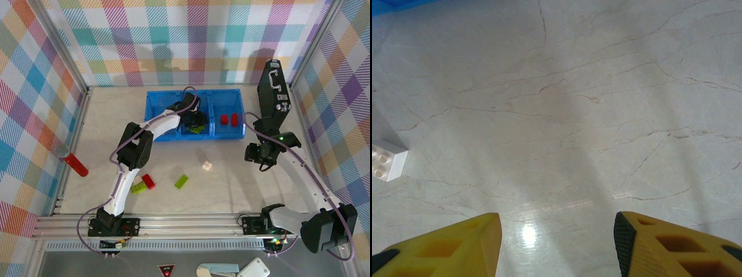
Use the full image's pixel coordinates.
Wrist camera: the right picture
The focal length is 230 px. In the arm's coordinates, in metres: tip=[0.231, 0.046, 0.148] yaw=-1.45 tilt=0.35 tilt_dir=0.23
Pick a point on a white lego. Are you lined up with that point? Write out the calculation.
White lego: pixel (386, 160)
Going straight down, the gripper lands at: (562, 158)
Gap right in the image ≈ -0.170 m
Gap up in the image ≈ 0.003 m
Image right, in the arm's axes = (cos(yaw), sin(yaw)) = (cos(-1.45), sin(-1.45)) = (0.121, -0.993)
Image up, in the arm's axes = (-sin(yaw), cos(yaw)) = (0.993, 0.121)
Move = gap right × image right + gap up × image up = -0.170 × (0.121, -0.993) + 0.003 × (0.993, 0.121) = (-0.018, 0.169) m
Goal = tip + move = (0.231, 0.046) + (-0.018, 0.169) = (0.213, 0.215) m
Length of the move = √((-0.018)² + 0.169²) = 0.170 m
Lined up (within 0.02 m)? 0.170 ≥ 0.02, so no
